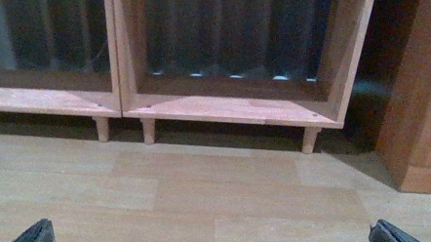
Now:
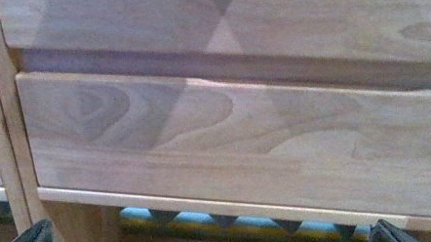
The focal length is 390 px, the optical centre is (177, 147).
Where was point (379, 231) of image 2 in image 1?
on the gripper
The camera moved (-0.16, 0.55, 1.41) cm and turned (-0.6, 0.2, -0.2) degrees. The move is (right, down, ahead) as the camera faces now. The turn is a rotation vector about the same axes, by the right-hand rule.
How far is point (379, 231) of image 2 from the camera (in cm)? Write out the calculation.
Same point in image 1: it moves with the camera, so can't triangulate
Depth ≈ 9.7 cm
